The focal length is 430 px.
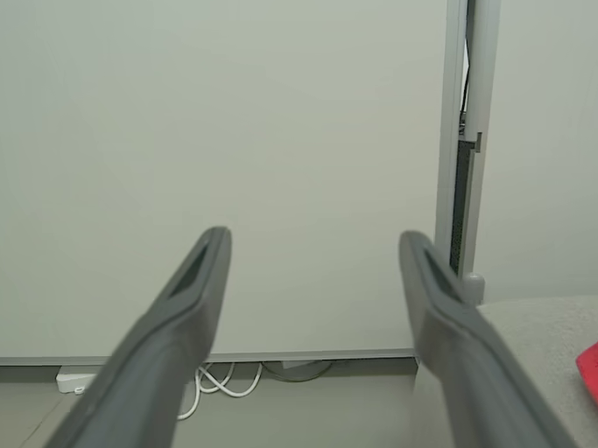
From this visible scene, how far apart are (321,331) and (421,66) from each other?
1.686 feet

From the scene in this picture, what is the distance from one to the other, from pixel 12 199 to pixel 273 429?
2.055 ft

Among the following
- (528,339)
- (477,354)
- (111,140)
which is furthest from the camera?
(111,140)

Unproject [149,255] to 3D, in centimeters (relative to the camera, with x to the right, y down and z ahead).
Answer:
(-27.6, 5.8, 80.1)

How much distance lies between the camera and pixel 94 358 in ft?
2.909

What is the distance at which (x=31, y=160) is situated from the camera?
75.1 centimetres

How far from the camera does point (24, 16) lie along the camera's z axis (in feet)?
2.196

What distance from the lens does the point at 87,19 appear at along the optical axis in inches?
26.23

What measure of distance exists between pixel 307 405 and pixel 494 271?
43.8 centimetres

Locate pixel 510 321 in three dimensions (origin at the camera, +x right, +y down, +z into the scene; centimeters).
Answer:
(22.7, 10.6, 45.1)

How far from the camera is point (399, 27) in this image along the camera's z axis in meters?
0.642

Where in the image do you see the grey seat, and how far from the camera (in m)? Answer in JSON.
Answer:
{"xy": [532, 319], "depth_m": 0.443}

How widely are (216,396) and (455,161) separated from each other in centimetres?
64.7

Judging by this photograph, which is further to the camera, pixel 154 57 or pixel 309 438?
pixel 309 438

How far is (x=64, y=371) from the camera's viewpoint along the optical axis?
921mm

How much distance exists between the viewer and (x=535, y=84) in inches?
25.83

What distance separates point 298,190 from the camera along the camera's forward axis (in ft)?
2.437

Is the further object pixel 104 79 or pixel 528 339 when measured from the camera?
pixel 104 79
